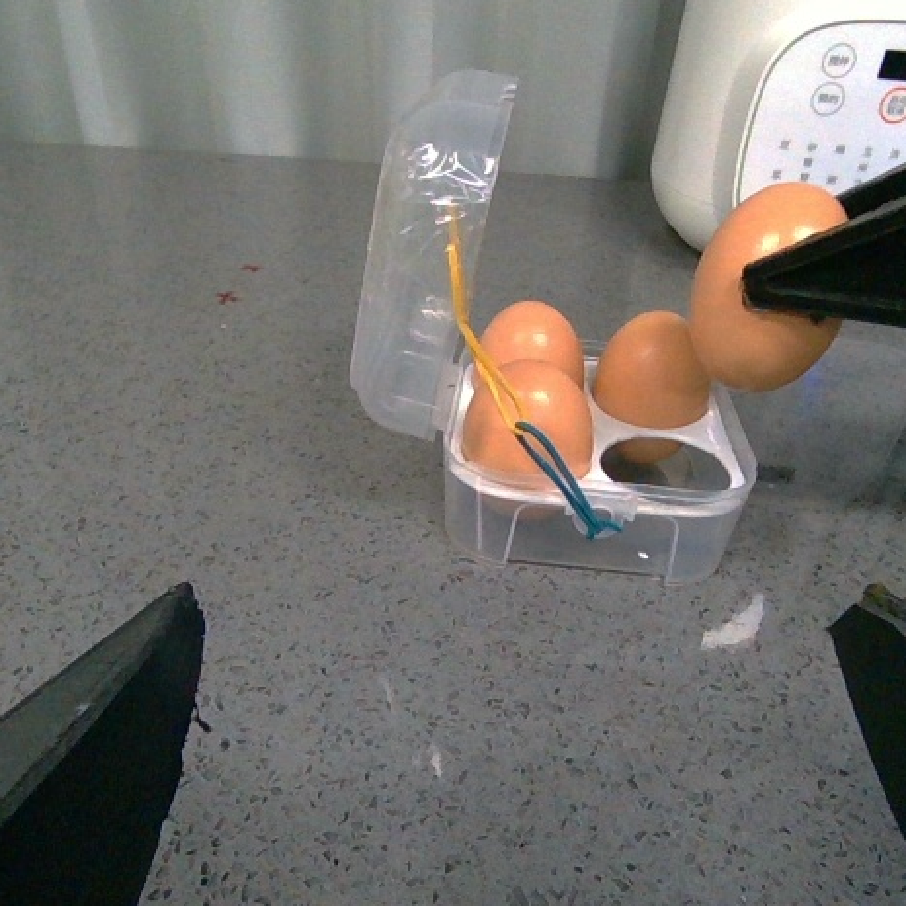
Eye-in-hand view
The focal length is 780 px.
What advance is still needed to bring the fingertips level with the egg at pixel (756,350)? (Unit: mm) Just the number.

111

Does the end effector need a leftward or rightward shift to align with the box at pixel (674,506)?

right

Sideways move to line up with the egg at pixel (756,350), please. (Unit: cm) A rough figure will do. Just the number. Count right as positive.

7

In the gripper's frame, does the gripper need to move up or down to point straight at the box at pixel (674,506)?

down

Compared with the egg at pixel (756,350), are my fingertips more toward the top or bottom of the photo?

bottom

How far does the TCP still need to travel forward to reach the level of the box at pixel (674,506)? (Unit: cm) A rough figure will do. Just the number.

11

